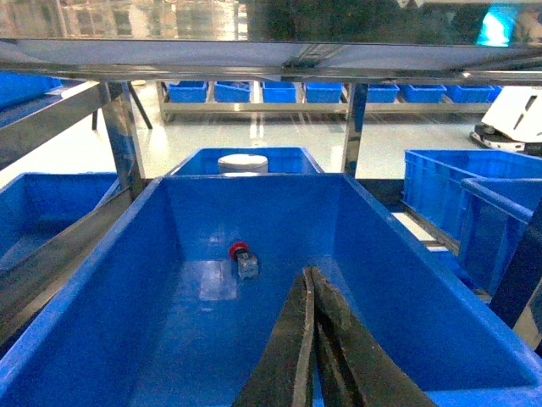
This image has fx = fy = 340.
farther item, the red button at pixel (242, 257) vs the spot at pixel (500, 345) = the red button at pixel (242, 257)
lens-to-spot at pixel (285, 355) distance = 6.8 cm
farther from lens, the spot at pixel (110, 281) or the spot at pixel (378, 359) = the spot at pixel (110, 281)
range to the spot at pixel (314, 270) = 12.7 cm
Distance (the red button at pixel (242, 257), the spot at pixel (314, 270)) = 50.6 cm
the spot at pixel (495, 163) behind the spot at pixel (342, 373) (depth) = 103.1 cm
